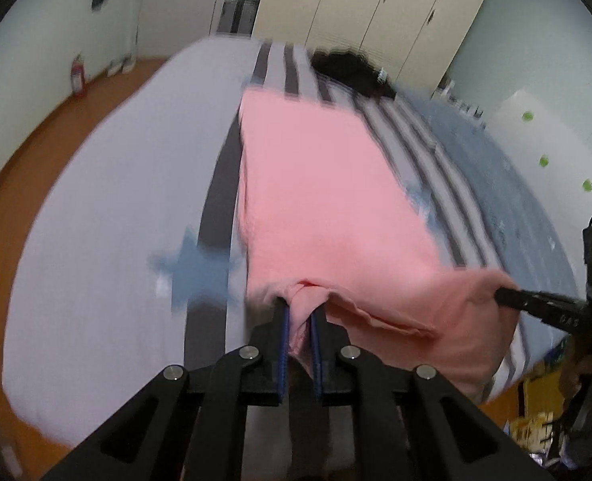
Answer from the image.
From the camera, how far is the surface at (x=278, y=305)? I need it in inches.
4.5
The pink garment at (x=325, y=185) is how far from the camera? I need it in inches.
14.1
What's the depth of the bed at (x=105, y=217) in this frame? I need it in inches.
9.9
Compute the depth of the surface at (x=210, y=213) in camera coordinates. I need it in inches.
11.7
